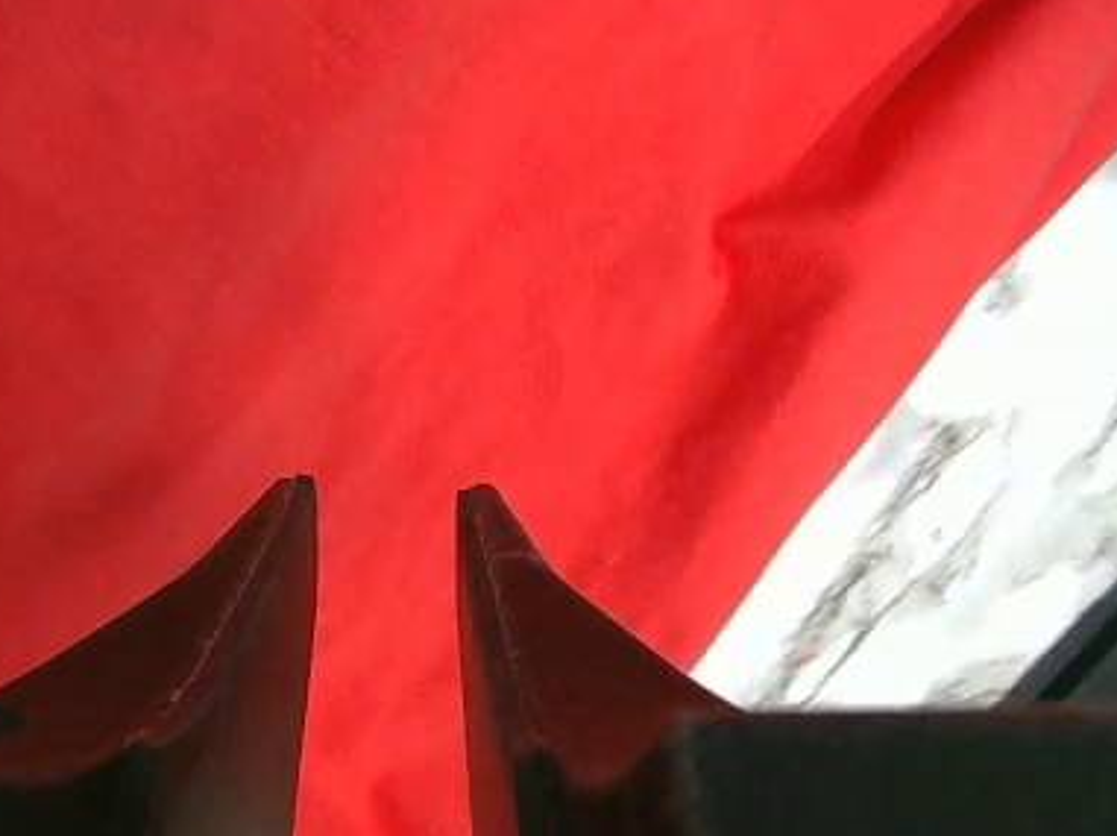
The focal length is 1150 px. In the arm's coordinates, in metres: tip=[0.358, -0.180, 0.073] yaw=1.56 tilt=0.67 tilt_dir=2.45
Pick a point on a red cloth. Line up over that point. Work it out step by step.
Red cloth: pixel (83, 92)
Where the gripper would land: (269, 388)
Error right in the image ≈ -0.026 m
Error up in the image ≈ 0.050 m
Image right, in the arm's axes = (cos(yaw), sin(yaw)) = (cos(1.56), sin(1.56)) = (0.011, 1.000)
Image up, in the arm's axes = (-sin(yaw), cos(yaw)) = (-1.000, 0.011)
Move = error right × image right + error up × image up = -0.026 × (0.011, 1.000) + 0.050 × (-1.000, 0.011) = (-0.050, -0.025) m
Goal = tip + move = (0.358, -0.180) + (-0.050, -0.025) = (0.308, -0.205) m
Distance to move = √((-0.050)² + (-0.025)²) = 0.056 m
Already lined up (within 0.02 m)? 0.056 ≥ 0.02, so no
